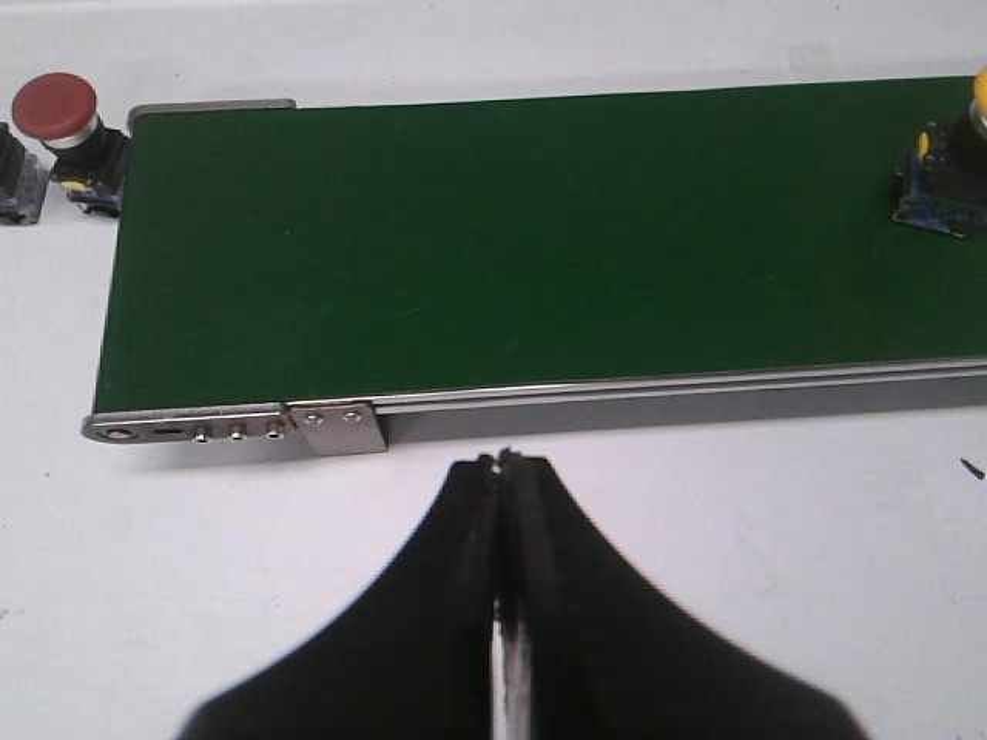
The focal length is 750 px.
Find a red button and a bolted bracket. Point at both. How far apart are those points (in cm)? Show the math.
Red button: at (53, 107), depth ≈ 35.5 cm
Bolted bracket: at (333, 427), depth ≈ 32.7 cm
Difference in the image plane ≈ 20.0 cm
Depth difference = 35.5 - 32.7 = 2.8 cm
Total distance = √(difference in the image plane² + depth difference²) = √(20.0² + 2.8²) = 20.2 cm
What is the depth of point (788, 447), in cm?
37.4
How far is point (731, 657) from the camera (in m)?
0.06
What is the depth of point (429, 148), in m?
0.36
